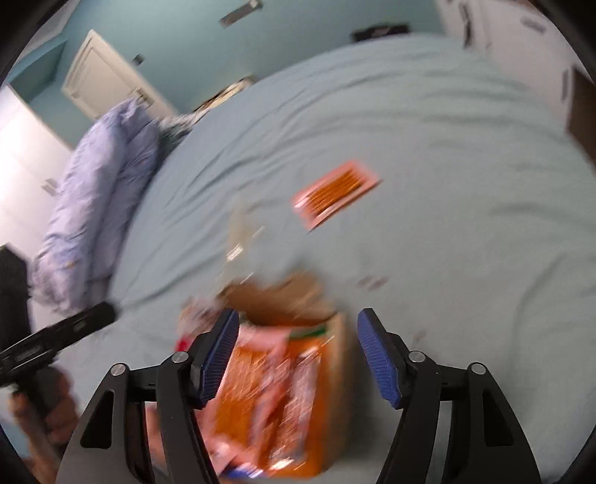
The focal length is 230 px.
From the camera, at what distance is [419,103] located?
0.22 metres

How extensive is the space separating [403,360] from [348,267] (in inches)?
4.07

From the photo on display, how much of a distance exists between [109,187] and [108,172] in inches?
2.63

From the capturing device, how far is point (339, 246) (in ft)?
0.59

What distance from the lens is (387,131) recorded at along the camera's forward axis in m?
0.22

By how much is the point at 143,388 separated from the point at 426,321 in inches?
5.85

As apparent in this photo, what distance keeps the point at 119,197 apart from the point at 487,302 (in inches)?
41.65

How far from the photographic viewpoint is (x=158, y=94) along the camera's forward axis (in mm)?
1392

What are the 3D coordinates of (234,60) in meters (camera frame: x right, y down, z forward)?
(-0.450, -1.368, 1.173)

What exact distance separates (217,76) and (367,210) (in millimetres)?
1823

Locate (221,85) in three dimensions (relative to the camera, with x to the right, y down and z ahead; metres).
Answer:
(-0.586, -1.278, 1.356)

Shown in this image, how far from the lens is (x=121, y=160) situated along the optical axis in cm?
73.2

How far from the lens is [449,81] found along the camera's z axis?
218mm

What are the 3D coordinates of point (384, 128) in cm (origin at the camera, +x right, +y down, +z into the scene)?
(10.0, -14.3, 22.6)

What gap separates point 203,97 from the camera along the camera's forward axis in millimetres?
1442

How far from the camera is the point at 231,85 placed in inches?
53.01

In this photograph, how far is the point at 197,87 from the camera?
1.36m
